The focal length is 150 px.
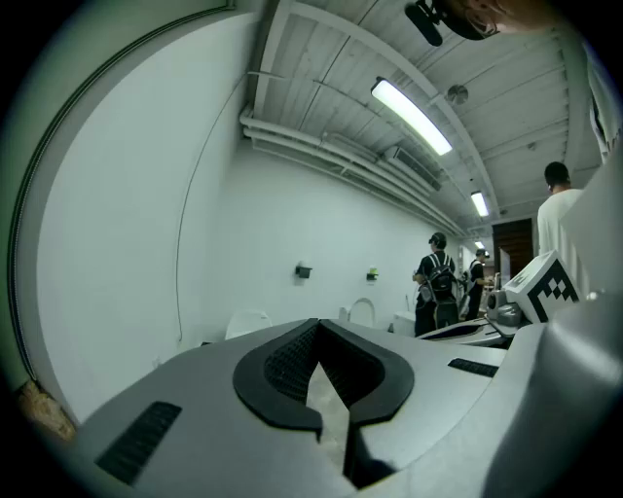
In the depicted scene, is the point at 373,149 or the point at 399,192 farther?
the point at 399,192

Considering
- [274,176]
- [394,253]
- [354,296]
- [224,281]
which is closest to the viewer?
[224,281]

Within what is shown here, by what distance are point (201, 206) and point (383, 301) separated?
2.739m

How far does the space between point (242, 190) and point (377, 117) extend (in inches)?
70.18

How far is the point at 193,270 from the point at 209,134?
1.082 meters

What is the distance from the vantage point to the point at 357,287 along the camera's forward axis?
208.6 cm

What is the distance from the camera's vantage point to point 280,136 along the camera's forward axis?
1.470 meters

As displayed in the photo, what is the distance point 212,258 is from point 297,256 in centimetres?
95.7

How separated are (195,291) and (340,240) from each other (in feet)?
5.831

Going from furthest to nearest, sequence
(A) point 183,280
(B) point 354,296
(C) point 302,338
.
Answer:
1. (B) point 354,296
2. (A) point 183,280
3. (C) point 302,338

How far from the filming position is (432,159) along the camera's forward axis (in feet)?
5.339

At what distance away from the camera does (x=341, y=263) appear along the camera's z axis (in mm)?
1995

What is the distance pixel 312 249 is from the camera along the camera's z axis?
6.063 ft

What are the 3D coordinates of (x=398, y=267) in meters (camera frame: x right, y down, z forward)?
(1.534, 0.369, 2.475)

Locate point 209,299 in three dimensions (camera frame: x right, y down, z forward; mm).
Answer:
(-1134, 554, 1346)

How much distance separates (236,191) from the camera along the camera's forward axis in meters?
1.518

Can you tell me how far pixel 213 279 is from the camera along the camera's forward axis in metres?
1.378

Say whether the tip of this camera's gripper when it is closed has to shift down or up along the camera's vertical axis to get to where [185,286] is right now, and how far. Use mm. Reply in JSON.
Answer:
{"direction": "down", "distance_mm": 243}

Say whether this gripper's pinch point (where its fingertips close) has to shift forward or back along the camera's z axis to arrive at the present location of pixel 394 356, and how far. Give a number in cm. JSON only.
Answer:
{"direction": "back", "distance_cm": 5.4}

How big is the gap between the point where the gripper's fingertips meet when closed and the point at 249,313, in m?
1.396

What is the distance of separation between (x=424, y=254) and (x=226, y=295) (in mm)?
3773

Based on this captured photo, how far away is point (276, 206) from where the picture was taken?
1699 mm

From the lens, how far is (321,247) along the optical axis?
74.67 inches

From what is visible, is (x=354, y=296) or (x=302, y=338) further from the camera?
(x=354, y=296)

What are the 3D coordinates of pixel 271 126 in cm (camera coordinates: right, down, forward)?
(-45.7, -127.0, 125.1)

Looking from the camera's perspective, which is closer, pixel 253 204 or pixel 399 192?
pixel 253 204

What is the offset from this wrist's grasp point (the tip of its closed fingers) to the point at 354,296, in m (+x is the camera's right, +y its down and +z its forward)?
(0.576, 0.655, 1.946)
